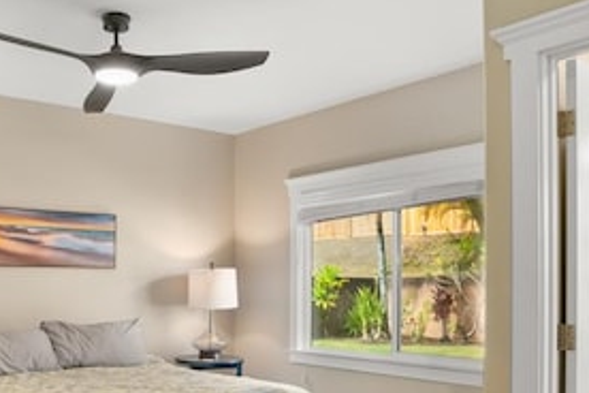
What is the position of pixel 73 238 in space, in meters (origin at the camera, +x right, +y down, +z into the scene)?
(-1.80, 0.33, 5.24)

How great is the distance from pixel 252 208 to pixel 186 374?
2.20 meters

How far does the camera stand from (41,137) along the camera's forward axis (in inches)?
204

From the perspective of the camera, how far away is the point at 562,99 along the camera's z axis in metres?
2.64

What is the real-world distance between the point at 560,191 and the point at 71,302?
3862 mm

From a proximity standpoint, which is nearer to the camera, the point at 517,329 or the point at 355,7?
the point at 517,329

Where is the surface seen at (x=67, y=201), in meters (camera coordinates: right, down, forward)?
(-1.86, 0.04, 5.27)

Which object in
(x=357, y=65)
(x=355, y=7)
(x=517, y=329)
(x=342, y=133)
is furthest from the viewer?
(x=342, y=133)

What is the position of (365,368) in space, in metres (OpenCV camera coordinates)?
(0.52, 1.32, 5.20)

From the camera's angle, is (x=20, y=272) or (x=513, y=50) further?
(x=20, y=272)

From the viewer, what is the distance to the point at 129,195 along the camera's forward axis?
5.69m

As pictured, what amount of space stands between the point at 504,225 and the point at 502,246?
3.0 inches

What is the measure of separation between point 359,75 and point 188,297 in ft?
7.80

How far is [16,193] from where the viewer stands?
499 cm

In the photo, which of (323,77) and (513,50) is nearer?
(513,50)

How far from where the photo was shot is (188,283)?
5897 mm

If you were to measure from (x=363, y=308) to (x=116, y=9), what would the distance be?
307 centimetres

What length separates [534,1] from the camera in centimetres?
261

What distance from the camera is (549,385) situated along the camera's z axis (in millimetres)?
2436

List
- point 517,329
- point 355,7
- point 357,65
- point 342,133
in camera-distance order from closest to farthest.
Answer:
point 517,329, point 355,7, point 357,65, point 342,133

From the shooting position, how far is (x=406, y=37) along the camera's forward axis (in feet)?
14.1

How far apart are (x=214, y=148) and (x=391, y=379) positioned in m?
2.69

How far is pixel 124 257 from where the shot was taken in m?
5.59
